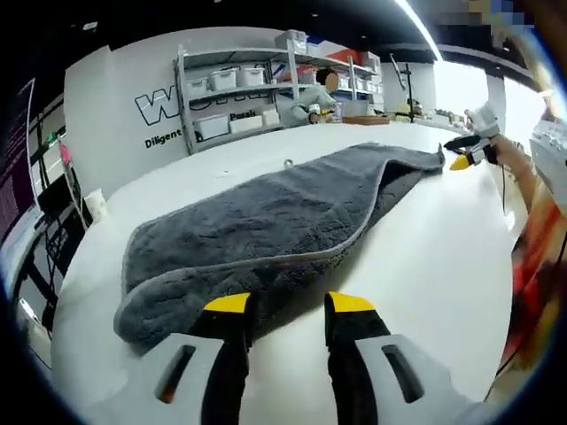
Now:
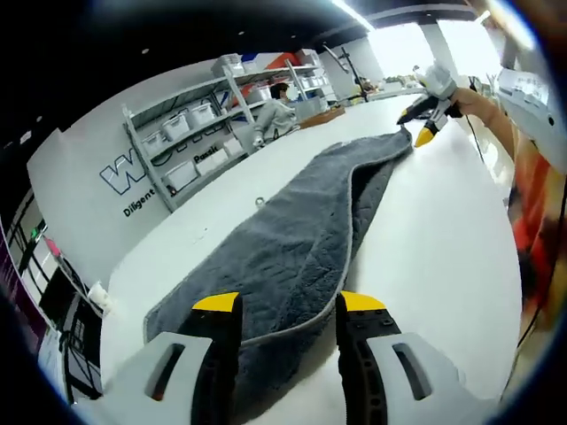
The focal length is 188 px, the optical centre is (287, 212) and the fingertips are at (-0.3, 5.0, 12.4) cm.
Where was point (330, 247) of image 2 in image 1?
[350, 209]
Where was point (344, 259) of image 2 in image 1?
[360, 222]
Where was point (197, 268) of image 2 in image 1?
[208, 199]
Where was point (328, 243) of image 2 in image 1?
[350, 206]
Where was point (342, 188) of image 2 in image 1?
[373, 172]
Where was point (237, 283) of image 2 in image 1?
[247, 219]
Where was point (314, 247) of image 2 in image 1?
[335, 205]
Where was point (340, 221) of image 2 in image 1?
[366, 194]
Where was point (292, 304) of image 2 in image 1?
[302, 242]
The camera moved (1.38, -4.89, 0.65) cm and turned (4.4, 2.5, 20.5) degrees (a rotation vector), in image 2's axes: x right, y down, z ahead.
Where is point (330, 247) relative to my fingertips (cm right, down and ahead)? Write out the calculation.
Same point in image 1: (350, 209)
Lens distortion: small
With the camera's turn undone = (350, 209) rotated by (-4.4, -2.5, -20.5) degrees = (339, 203)
Disparity in y = 203 - 247 = -44 px
Pixels from centre = 203 - 212 = -9 px
Depth = (focal length * move down - pixels from centre * move ahead) / disparity = (188 * (-4.89) - (-9) * 0.65) / (-44) = (-919.32 - (-5.85)) / (-44) = -913.47 / (-44) = 20.8 cm
Right of the camera: about 4.9 cm
Down from the camera: about 4.0 cm
Offset = (right, down, depth) - fingertips = (4.9, 4.0, 20.8) - (-0.3, 5.0, 12.4) = (5.2, -1.0, 8.4) cm
Is that point where the fingertips would close? no
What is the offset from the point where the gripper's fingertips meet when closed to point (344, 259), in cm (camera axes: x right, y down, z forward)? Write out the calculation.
Same point in image 1: (360, 222)
Lens distortion: too large to triangulate
Estimated depth: about 17.8 cm
Right of the camera: about 5.7 cm
Down from the camera: about 4.8 cm
Offset = (right, down, depth) - fingertips = (5.7, 4.8, 17.8) - (-0.3, 5.0, 12.4) = (6.0, -0.2, 5.4) cm
Is that point where the fingertips would close? no
